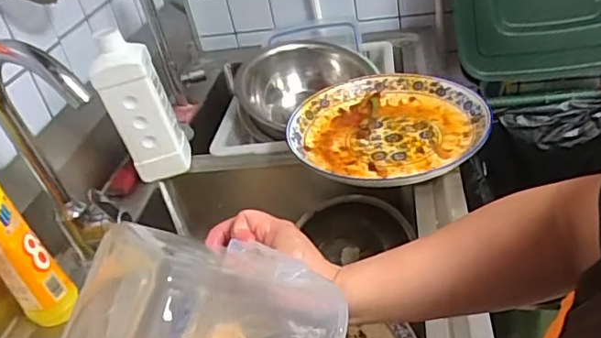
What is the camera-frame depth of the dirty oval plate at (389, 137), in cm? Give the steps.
Opposite edges: (286, 130), (490, 130)
Actual size across the line of sight ≈ 31.6 cm
Size in pixels = 490 - 286 = 204 px
Focal length ≈ 560 px
Depth = focal length × actual size / size in pixels = 560 × 31.6 / 204 = 86.7 cm
